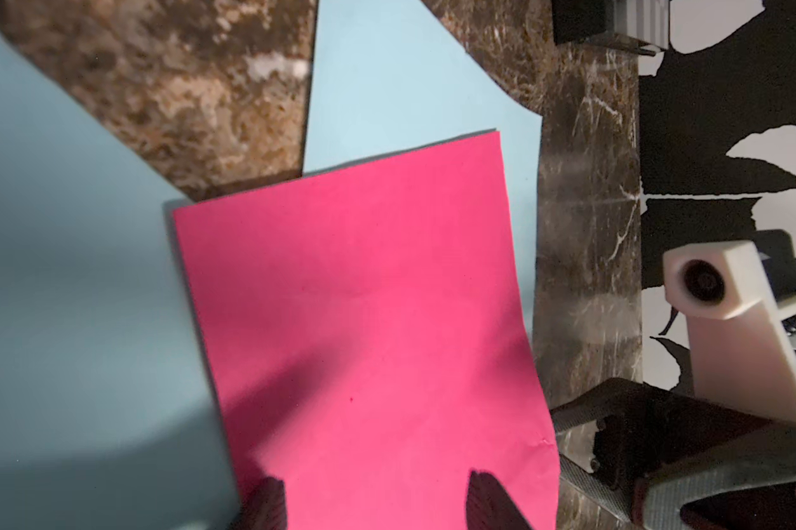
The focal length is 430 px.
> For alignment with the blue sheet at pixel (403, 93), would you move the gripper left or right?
Right.
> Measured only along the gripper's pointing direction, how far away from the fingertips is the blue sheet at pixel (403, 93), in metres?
Approximately 0.077m.
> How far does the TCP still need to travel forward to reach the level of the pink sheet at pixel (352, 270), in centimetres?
Approximately 3.9cm.
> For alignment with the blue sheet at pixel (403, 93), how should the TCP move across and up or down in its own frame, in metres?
Right 0.010m / up 0.069m.
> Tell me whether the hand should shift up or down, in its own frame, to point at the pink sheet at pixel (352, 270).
Up.
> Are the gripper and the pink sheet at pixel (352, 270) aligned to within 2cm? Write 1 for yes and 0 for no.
0
